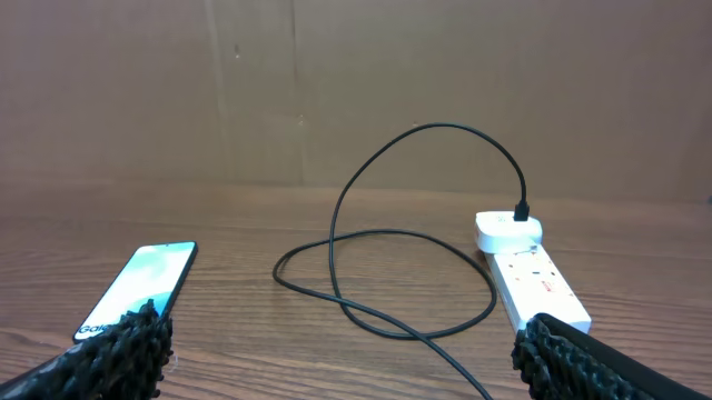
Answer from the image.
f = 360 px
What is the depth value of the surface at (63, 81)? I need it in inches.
Maybe 25.3 in.
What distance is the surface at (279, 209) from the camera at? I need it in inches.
That's 22.5 in.
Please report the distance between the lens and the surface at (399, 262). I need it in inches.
Estimated at 17.3 in.
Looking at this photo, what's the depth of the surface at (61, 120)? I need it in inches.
26.5 in.
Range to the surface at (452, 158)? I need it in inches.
About 23.8 in.
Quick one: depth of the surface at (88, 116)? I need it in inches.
26.1 in or so.
